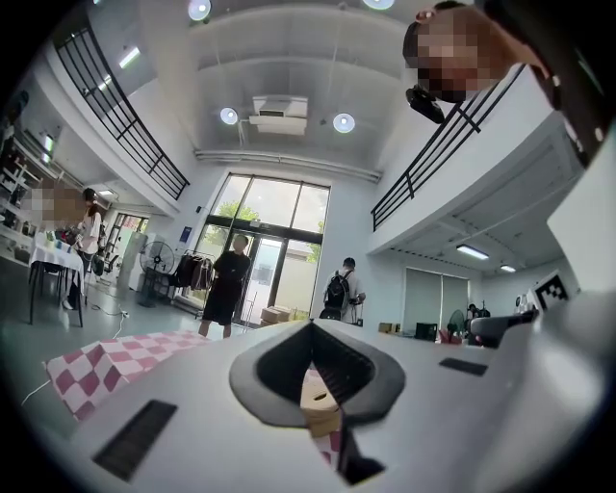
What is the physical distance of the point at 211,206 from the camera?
153.69 inches

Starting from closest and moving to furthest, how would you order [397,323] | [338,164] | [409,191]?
[409,191]
[397,323]
[338,164]

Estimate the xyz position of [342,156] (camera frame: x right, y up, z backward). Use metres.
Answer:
(1.095, 3.012, -4.244)

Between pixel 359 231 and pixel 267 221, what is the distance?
8.313 ft

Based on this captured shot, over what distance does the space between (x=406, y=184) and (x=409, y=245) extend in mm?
1444

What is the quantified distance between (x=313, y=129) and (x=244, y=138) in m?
2.181

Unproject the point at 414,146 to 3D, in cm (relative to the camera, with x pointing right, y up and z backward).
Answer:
(220.7, 212.3, -227.2)

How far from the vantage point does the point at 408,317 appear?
313.8 cm

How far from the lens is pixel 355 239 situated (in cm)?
364.9

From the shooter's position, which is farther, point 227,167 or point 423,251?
point 227,167

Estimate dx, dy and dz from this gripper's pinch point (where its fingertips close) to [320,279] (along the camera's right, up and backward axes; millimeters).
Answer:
(255, -687, -3229)

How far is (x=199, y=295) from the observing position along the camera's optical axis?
11.154ft

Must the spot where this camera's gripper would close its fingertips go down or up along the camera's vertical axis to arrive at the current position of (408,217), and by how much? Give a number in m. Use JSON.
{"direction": "up", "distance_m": 0.568}

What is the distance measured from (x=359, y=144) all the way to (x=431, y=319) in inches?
224.92

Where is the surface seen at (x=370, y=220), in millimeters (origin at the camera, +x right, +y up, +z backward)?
(1702, 755, -3821)

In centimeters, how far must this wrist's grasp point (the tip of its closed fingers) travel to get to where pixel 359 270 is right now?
355.3

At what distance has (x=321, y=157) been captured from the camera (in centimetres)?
416.7

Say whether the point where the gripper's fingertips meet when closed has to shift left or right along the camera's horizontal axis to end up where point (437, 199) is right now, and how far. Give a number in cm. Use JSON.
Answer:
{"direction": "right", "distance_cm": 169.8}

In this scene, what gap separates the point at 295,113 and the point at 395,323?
5.839 metres

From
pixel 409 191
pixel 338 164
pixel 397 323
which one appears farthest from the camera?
pixel 338 164

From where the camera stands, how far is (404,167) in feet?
8.649

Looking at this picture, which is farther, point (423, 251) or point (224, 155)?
point (224, 155)

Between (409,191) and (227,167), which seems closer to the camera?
(409,191)

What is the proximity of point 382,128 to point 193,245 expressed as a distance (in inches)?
248.47

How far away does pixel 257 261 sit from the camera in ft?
11.845

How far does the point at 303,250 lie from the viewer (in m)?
3.775

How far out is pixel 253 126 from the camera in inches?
146.77
